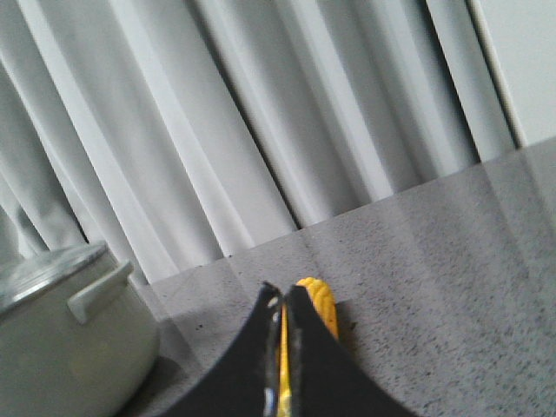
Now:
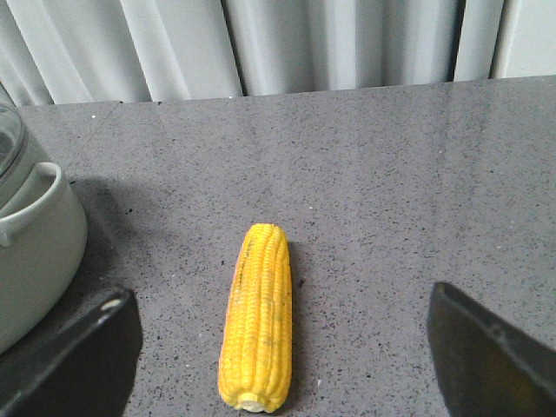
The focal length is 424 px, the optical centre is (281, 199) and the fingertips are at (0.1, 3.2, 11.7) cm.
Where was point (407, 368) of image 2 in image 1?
[469, 356]
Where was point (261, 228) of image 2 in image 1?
[302, 282]
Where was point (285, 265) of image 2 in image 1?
[327, 301]
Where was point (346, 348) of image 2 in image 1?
[402, 359]
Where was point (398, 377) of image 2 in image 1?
[461, 365]
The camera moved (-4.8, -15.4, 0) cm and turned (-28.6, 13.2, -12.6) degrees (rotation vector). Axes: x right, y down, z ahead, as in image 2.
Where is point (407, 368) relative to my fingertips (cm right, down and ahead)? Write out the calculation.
Match in image 1: (469, 356)
Lens distortion: small
With the camera's turn undone = (469, 356) rotated by (28.6, -13.2, 12.6) degrees = (341, 158)
Shift in y = 158 - 368 = -210 px
Pixels from centre = 158 - 199 = -41 px
Depth = (focal length · move down - pixels from centre · move ahead) / shift = (424 · (-15.4) - (-41) · 0) / (-210) = (-6529.6 - 0) / (-210) = -6529.6 / (-210) = 31.1 cm
Right of the camera ≈ 9.1 cm
Down from the camera ≈ 12.3 cm
From the fingertips = (right, down, depth) - fingertips = (9.1, 12.3, 31.1) - (0.1, 3.2, 11.7) = (9.0, 9.1, 19.4) cm
Would closing now pinch that exact spot? no
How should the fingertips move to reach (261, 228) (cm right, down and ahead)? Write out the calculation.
Match in image 1: (302, 282)
Lens distortion: small
With the camera's turn undone = (302, 282) rotated by (28.6, -13.2, 12.6) degrees = (206, 57)
Shift in y = 57 - 228 = -171 px
Pixels from centre = 57 - 199 = -142 px
Depth = (focal length · move down - pixels from centre · move ahead) / shift = (424 · (-15.4) - (-142) · 0) / (-171) = (-6529.6 - 0) / (-171) = -6529.6 / (-171) = 38.2 cm
Right of the camera = (x - centre x) · depth / focal length = (261 - 281) · 38.2 / 424 = -1.8 cm
Down from the camera = (y - centre y) · depth / focal length = (228 - 199) · 38.2 / 424 = 2.6 cm
From the fingertips = (right, down, depth) - fingertips = (-1.8, 2.6, 38.2) - (0.1, 3.2, 11.7) = (-1.9, -0.6, 26.5) cm
Would closing now pinch that exact spot? no
